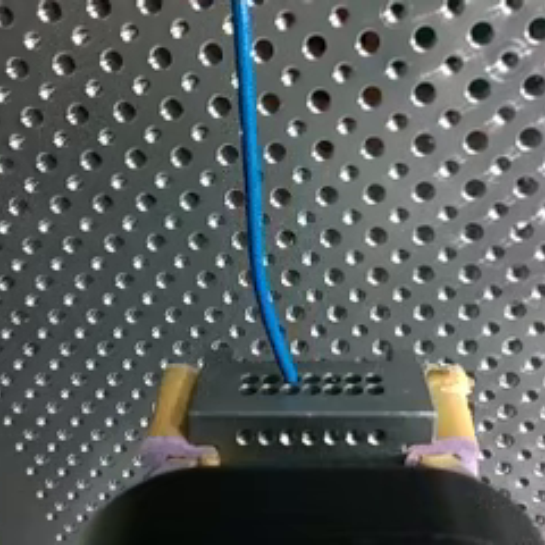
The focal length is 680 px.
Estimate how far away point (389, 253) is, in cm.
30.2
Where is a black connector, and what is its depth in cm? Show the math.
Position in the image: (309, 421)
Edges: (190, 406), (433, 415)
Apparent size = √((433 - 190)² + (415 - 406)²) = 243 px
Physical size ≈ 4.1 cm
Distance from the camera = focal length · physical size / apparent size = 680 · 4.1 / 243 = 11.5 cm
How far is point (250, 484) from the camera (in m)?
0.08
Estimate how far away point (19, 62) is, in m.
0.28
